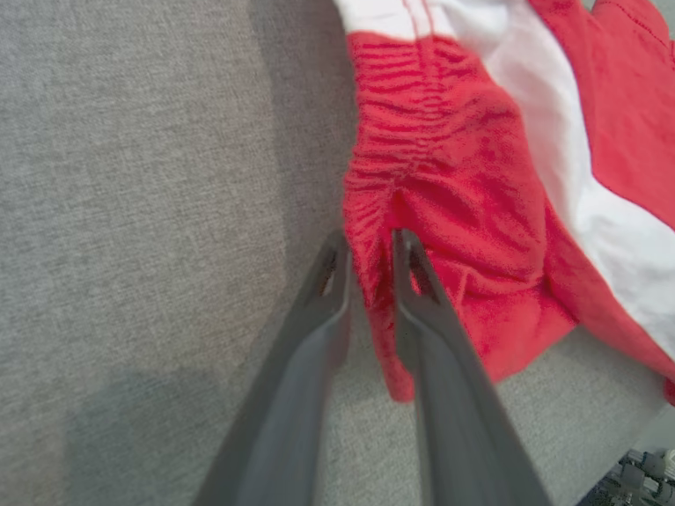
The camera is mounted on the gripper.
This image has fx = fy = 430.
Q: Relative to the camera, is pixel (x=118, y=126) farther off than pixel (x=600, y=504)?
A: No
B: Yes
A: A
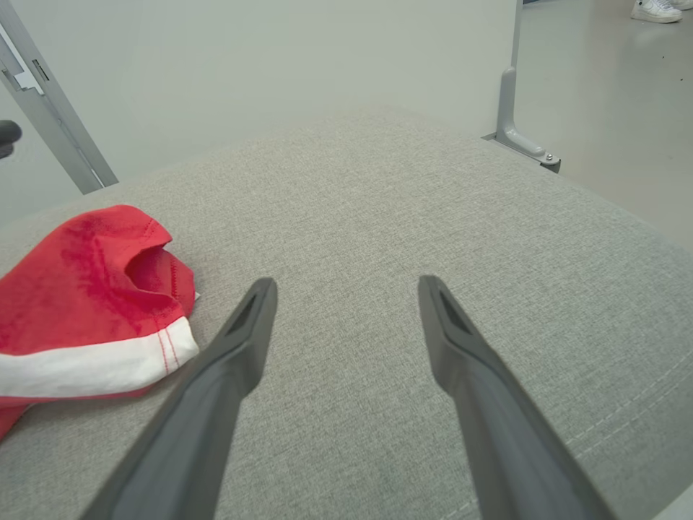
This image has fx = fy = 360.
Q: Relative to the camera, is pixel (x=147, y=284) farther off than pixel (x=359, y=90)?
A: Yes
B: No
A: B
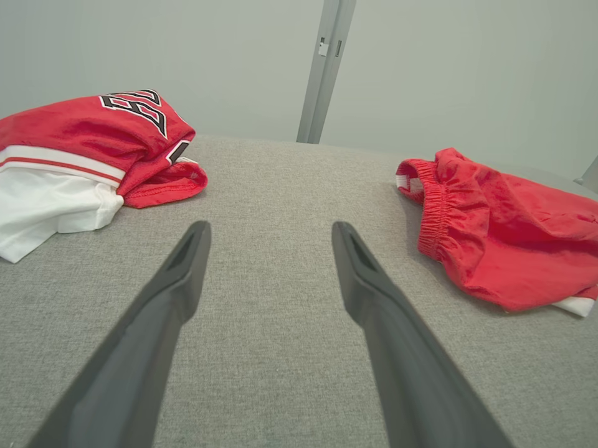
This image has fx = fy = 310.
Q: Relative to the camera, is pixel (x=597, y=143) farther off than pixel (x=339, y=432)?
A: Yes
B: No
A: A
